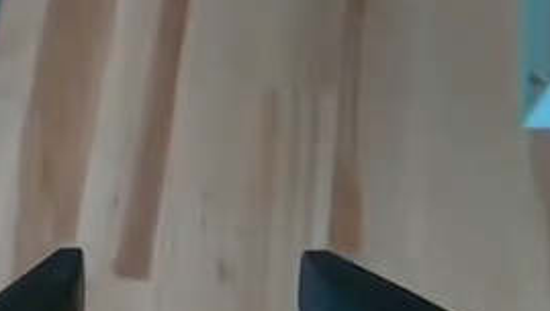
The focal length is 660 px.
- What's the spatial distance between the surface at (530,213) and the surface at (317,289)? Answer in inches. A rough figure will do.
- Approximately 11 inches.
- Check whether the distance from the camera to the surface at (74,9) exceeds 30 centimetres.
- Yes.
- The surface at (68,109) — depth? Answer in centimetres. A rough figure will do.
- Approximately 38 centimetres.
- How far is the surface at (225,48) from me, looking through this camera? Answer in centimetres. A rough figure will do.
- Approximately 39 centimetres.
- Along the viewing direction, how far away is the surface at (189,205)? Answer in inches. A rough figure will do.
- Approximately 14 inches.
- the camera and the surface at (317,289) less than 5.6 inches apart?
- Yes.
